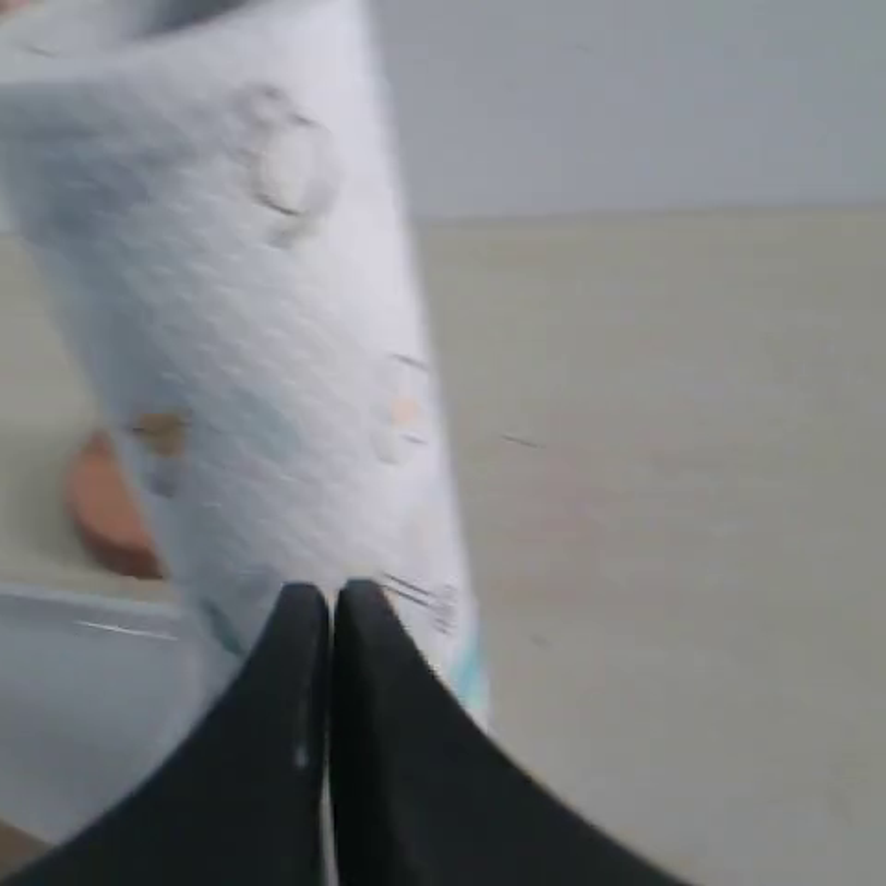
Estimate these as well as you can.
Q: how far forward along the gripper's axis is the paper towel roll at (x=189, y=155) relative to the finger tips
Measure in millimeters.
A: 56
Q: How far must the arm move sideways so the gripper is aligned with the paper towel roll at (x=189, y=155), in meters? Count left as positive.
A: 0.024
